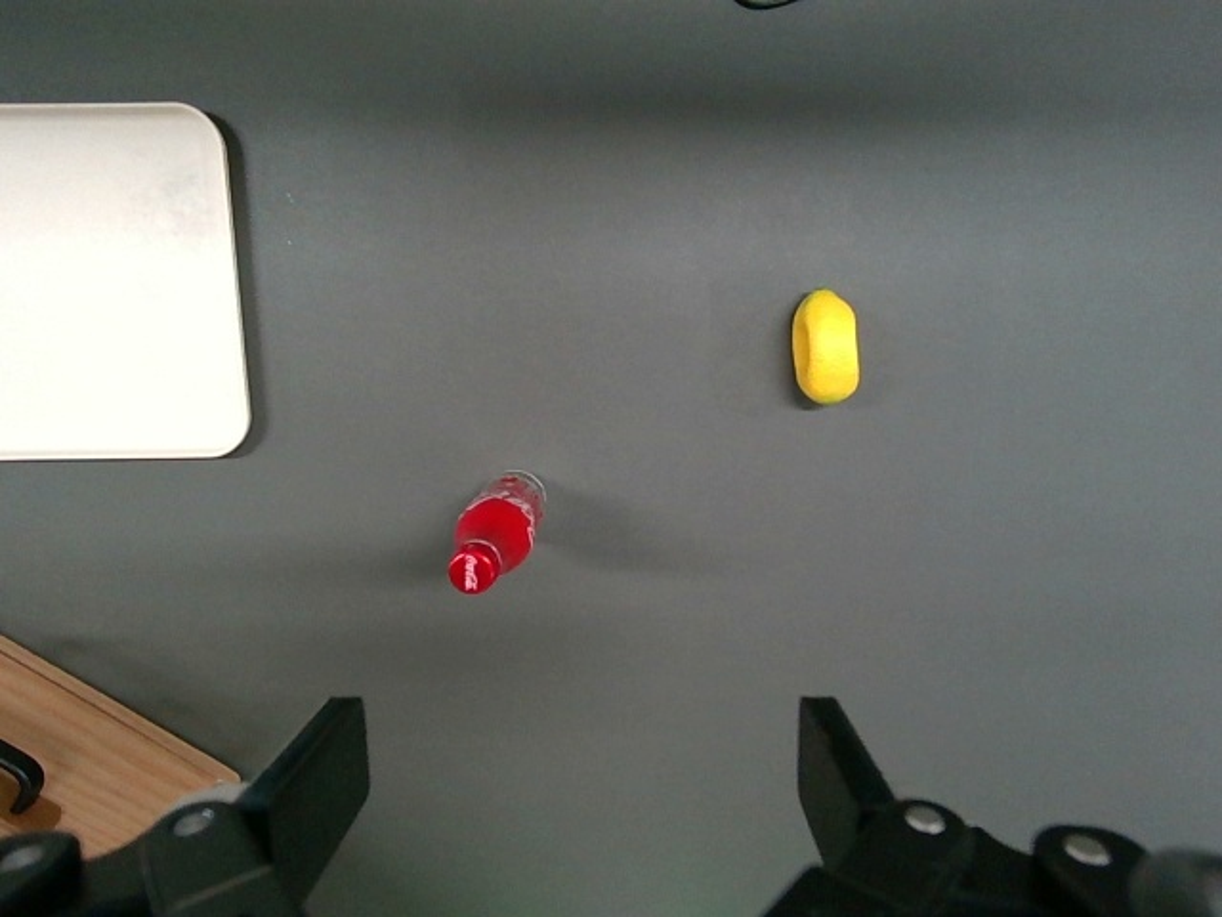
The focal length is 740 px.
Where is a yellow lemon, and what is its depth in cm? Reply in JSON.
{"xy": [825, 348], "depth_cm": 53.8}
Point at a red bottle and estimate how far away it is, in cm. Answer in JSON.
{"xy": [493, 537], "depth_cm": 44.8}
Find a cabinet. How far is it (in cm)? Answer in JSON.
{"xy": [105, 755], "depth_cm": 57.9}
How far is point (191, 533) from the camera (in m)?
0.608
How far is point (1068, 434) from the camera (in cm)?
60.1
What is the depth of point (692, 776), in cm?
64.7
